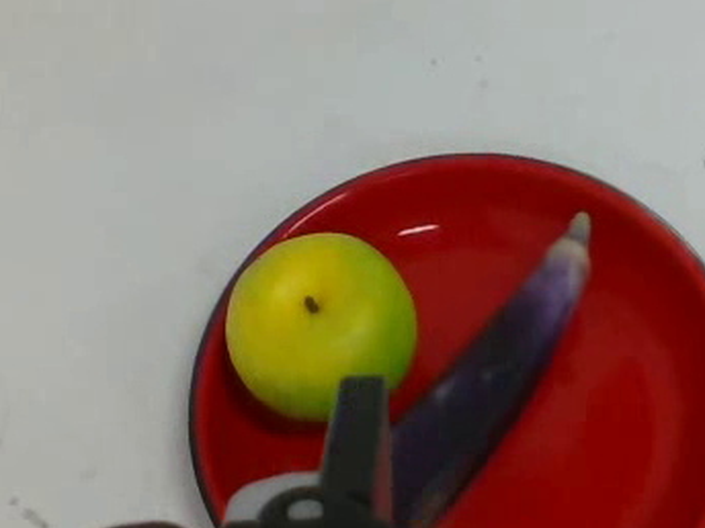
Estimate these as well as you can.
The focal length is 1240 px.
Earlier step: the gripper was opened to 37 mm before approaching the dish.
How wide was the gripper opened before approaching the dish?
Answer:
37 mm
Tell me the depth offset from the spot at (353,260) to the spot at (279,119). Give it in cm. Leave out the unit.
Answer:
13.2
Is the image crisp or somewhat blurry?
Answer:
Somewhat blurry
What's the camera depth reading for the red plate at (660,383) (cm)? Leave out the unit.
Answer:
55.5
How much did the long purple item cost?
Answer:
Can't tell from the photo
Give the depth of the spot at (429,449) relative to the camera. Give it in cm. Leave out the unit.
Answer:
53.0
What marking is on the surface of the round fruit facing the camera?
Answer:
A small dark brown spot
